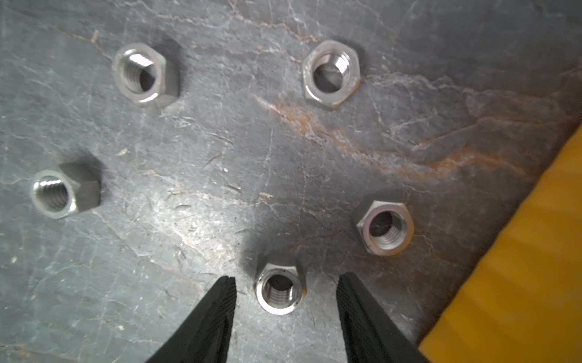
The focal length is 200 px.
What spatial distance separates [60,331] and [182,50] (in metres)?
0.167

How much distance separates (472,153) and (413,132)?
0.099ft

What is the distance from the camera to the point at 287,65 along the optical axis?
97mm

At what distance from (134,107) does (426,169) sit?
0.149 m

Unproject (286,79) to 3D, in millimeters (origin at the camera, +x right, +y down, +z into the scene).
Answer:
(0, -44, 98)

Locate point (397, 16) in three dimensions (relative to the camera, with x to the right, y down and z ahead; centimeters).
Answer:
(5.1, -6.9, 9.3)

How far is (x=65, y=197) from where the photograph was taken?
0.342 feet

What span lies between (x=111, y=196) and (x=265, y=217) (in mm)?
84

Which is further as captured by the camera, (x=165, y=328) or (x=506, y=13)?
(x=165, y=328)

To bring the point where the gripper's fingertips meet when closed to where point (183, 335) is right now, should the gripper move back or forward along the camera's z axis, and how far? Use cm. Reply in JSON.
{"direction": "back", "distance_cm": 3.7}

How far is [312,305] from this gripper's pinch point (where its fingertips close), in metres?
0.026

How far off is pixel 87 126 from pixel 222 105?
0.237 feet

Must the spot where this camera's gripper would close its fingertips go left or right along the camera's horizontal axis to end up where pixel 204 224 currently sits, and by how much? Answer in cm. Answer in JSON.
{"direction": "left", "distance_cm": 4.5}

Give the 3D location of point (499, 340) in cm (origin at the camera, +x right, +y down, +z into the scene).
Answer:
(8.2, 5.9, 7.9)

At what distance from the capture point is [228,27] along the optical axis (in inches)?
3.80

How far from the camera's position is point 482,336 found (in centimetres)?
8.4

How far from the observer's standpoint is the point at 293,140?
102 mm

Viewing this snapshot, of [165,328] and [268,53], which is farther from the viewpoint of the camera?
[165,328]

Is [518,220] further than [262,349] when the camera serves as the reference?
No

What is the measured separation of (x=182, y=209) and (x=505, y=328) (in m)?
0.148

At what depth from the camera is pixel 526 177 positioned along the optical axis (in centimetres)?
9.9

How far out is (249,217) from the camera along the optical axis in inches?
4.23

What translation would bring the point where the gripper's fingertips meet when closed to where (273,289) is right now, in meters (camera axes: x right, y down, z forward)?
(-0.008, 0.005, 0.015)

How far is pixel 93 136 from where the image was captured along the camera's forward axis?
106 millimetres

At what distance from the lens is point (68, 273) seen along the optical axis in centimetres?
11.6
